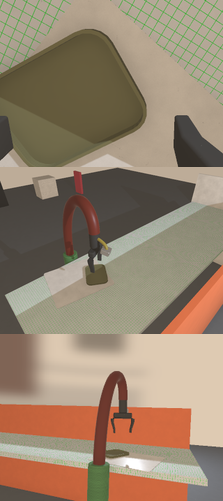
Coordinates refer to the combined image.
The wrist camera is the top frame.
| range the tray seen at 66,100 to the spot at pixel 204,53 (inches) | 6.0 |
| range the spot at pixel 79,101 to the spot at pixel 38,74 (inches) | 2.0 |
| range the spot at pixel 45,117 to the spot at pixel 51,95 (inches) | 1.0 |
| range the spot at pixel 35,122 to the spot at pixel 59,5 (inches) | 5.0 |
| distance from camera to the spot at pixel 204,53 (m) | 0.220 |
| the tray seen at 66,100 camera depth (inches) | 9.8 |
